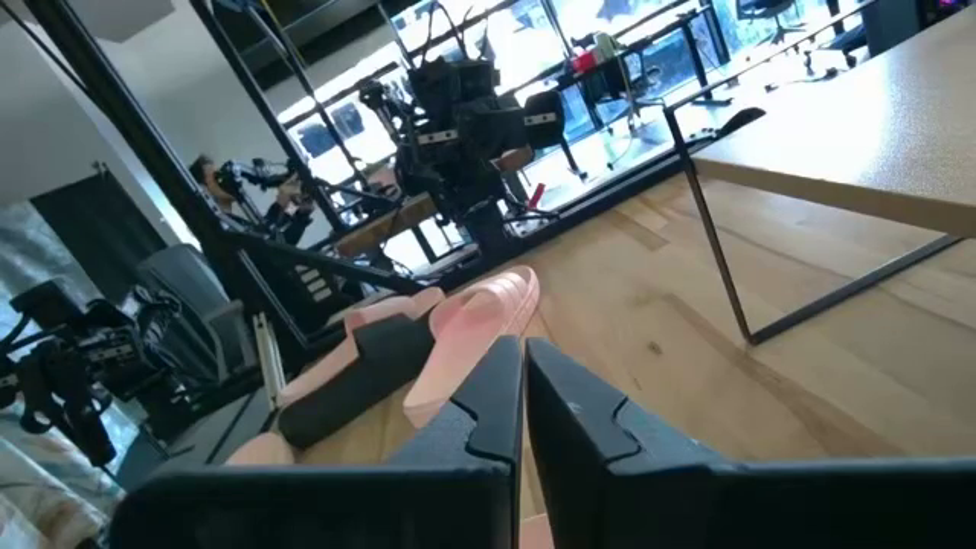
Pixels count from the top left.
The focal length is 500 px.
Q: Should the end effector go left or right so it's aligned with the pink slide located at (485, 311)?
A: Confirmed: left.
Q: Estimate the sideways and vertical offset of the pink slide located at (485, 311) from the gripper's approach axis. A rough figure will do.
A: Move 1 centimeter left and 17 centimeters down.
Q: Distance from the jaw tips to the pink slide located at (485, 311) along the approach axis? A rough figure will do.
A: Roughly 39 centimeters.
